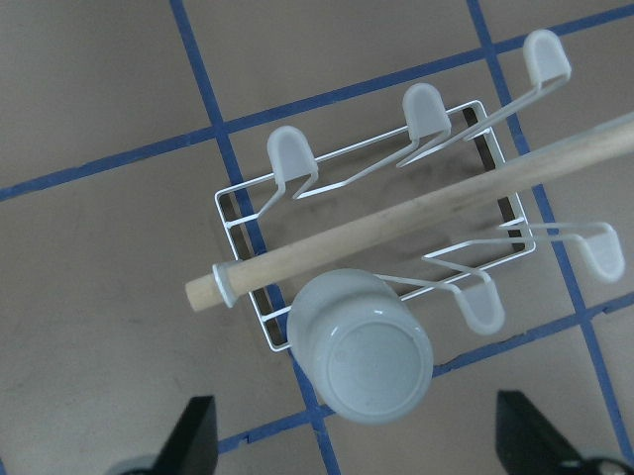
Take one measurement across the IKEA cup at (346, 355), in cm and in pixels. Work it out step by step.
Real span: about 5.8 cm
Opposite edges: (310, 381), (410, 312)
Span in the image = sqrt((410 - 310)^2 + (381 - 312)^2) = 121 px
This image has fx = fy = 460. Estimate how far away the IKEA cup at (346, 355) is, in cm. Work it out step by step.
Distance = focal length * real span / span in the image = 460 * 5.8 / 121 = 22.0 cm
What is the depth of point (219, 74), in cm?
37.0
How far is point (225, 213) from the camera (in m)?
0.364
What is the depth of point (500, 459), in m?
0.144
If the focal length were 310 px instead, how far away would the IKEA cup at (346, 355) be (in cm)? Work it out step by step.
Distance = focal length * real span / span in the image = 310 * 5.8 / 121 = 14.9 cm
